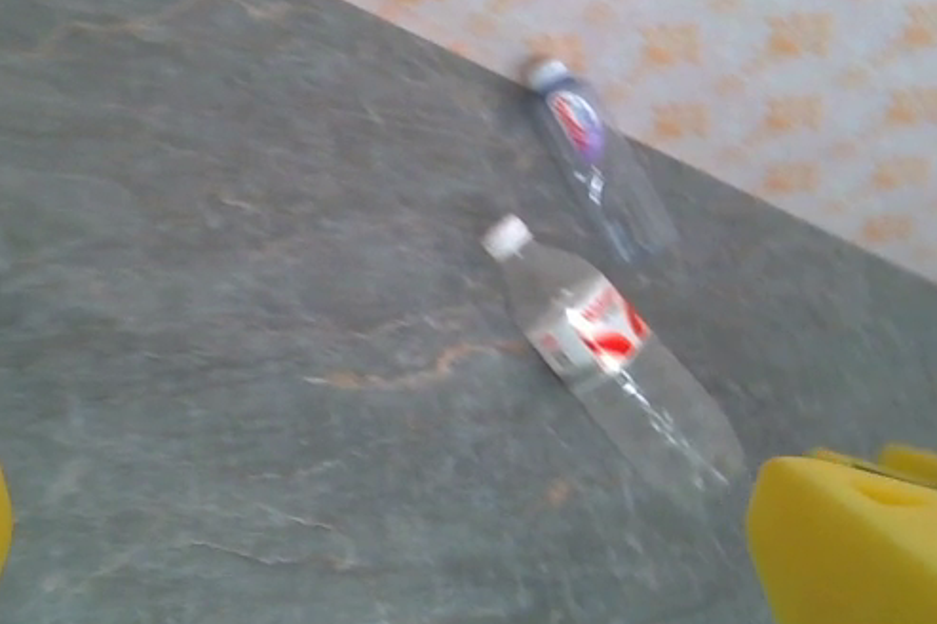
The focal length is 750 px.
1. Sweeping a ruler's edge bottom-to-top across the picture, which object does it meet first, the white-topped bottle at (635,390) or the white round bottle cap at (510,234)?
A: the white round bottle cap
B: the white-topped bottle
B
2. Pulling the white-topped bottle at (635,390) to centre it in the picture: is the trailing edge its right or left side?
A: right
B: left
A
